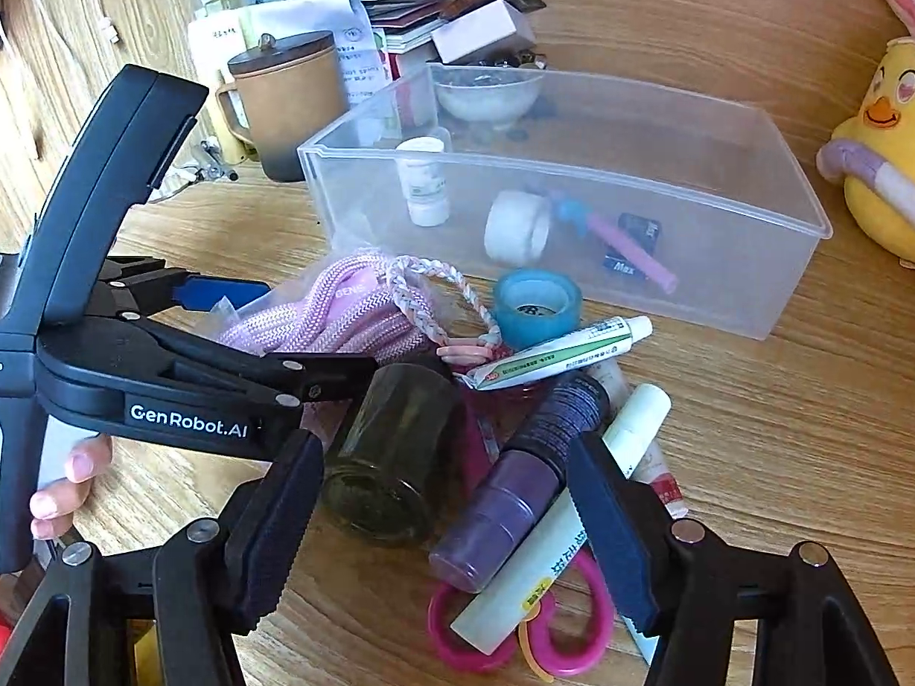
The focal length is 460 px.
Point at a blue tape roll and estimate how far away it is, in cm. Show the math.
Pixel: (539, 306)
Edges: (495, 317), (579, 289)
Apparent size = √((579 − 495)² + (317 − 289)²) = 89 px
Actual size ≈ 3.8 cm
Distance from the camera = focal length × actual size / apparent size = 460 × 3.8 / 89 = 19.6 cm
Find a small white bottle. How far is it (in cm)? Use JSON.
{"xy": [423, 182], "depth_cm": 20.9}
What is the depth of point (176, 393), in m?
0.11
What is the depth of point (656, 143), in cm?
28.6
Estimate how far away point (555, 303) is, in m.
0.19
